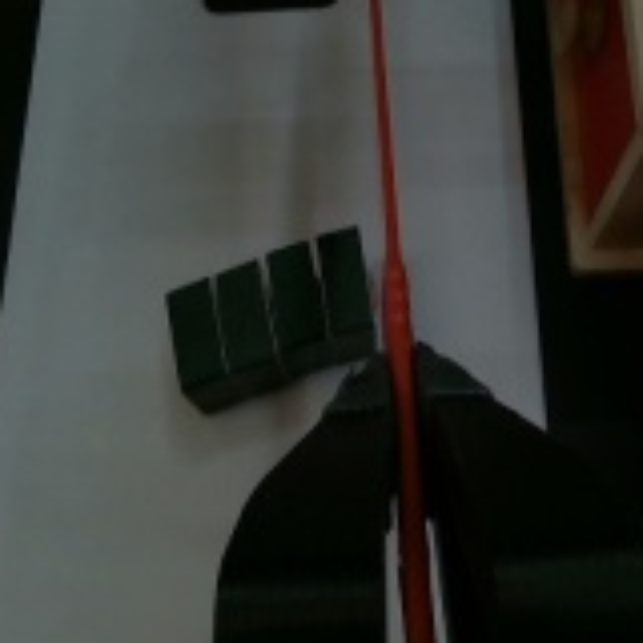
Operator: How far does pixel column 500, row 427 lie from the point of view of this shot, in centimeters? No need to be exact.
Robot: about 10 cm
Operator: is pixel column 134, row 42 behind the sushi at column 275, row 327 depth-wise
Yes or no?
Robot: yes
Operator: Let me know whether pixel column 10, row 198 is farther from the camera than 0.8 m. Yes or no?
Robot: no
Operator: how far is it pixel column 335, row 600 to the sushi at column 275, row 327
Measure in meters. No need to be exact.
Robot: about 0.21 m
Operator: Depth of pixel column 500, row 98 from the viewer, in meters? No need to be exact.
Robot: about 0.34 m
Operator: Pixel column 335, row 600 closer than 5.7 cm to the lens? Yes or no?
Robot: no
